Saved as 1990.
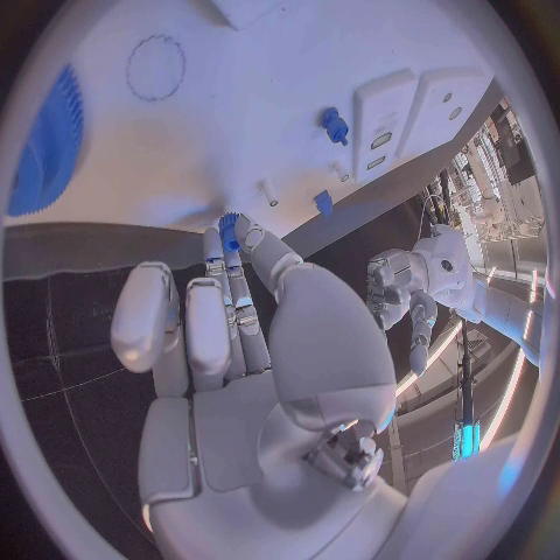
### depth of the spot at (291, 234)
30.0 cm.

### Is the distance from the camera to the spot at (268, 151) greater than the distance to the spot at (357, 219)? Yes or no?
No.

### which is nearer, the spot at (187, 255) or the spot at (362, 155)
The spot at (362, 155).

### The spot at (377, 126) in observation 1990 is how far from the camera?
8.9 cm.

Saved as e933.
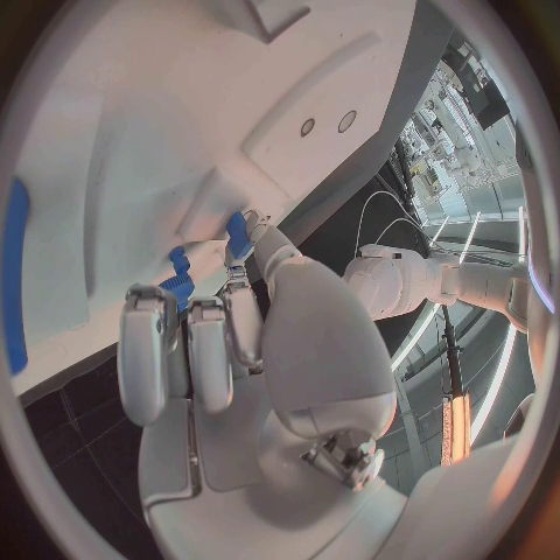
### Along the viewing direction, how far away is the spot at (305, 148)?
10.9 cm.

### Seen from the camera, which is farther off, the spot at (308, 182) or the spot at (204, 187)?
The spot at (308, 182).

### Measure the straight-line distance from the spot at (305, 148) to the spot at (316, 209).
24.5 cm.

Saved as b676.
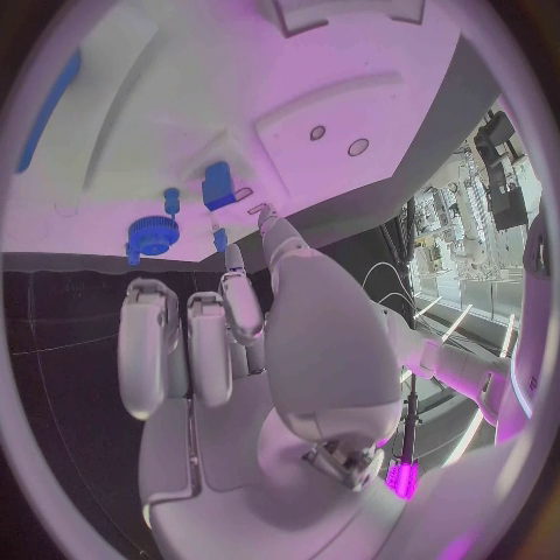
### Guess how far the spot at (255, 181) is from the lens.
13.8 cm.

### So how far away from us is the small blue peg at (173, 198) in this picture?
11.4 cm.

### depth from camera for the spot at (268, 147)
10.1 cm.

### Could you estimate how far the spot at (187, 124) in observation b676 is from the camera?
6.9 cm.

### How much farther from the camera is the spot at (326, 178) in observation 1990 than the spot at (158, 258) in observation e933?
5.3 cm.

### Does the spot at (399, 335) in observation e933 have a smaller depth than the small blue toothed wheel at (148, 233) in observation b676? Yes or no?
No.

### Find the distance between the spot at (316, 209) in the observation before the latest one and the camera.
33.9 cm.

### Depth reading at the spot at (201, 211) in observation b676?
16.3 cm.

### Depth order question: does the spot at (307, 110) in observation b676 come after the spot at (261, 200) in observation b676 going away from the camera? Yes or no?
No.

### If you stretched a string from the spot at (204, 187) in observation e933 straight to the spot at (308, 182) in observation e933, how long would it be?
13.1 cm.

